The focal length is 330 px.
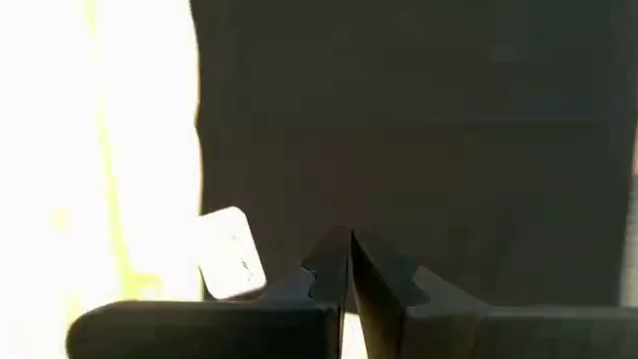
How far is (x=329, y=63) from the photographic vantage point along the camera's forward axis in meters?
0.185

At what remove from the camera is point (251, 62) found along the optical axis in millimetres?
195

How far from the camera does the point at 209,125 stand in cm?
20.4

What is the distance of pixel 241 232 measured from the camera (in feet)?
0.682

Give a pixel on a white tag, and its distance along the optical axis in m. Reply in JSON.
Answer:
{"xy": [231, 266], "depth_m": 0.212}

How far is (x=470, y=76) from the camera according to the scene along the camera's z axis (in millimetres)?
169

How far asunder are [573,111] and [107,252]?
29.9 centimetres

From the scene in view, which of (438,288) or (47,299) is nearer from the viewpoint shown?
(438,288)

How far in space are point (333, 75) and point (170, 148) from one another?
0.116m

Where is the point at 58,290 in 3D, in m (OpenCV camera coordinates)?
(-0.199, 0.085, 0.249)

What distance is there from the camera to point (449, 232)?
0.178 m

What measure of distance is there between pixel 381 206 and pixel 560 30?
0.404 feet

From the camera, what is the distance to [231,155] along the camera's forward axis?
0.663 ft

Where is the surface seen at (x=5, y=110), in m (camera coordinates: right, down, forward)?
(-0.233, -0.051, 0.244)

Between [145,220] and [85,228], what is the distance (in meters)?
0.053

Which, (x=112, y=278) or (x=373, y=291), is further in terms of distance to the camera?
(x=112, y=278)

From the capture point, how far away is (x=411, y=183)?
0.180 m

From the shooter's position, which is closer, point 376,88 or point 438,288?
point 438,288
